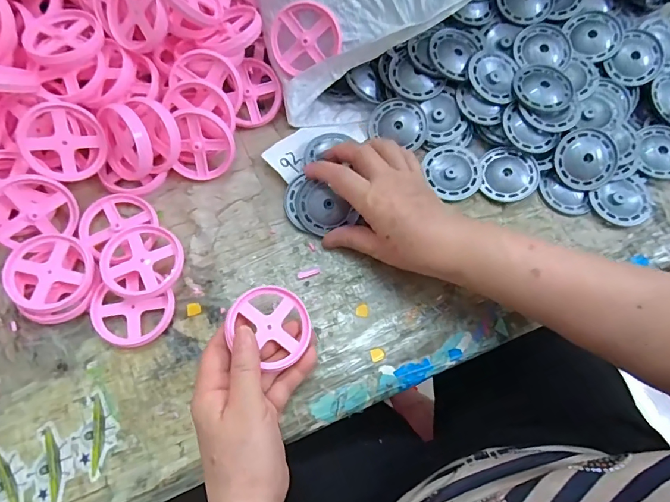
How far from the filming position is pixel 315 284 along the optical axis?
376 mm

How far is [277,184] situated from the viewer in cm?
40.9

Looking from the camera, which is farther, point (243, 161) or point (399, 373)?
point (243, 161)

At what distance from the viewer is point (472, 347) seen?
36.2 cm

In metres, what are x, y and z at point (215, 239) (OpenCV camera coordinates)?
(-0.109, -0.010, 0.387)

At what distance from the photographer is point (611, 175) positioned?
404mm

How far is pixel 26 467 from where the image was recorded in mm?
319

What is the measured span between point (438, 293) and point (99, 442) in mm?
297

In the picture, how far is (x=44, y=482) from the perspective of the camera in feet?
1.041

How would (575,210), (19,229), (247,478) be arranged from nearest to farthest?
(247,478)
(19,229)
(575,210)

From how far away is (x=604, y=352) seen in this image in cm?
29.3

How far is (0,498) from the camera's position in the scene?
1.022 ft

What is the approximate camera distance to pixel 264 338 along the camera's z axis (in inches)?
12.77

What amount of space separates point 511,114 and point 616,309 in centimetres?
21.9

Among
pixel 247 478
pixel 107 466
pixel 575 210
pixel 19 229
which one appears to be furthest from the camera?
pixel 575 210

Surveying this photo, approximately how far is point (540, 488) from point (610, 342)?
0.387 ft

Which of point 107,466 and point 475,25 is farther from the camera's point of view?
point 475,25

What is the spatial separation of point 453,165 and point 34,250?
381 millimetres

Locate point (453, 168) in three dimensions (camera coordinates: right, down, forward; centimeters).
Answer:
(11.5, -8.0, 41.5)

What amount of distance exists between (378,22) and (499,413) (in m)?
0.373

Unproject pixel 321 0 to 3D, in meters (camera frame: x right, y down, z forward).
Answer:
(-0.013, -0.228, 0.388)

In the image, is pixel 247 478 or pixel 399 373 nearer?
pixel 247 478

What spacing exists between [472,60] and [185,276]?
34.1 centimetres
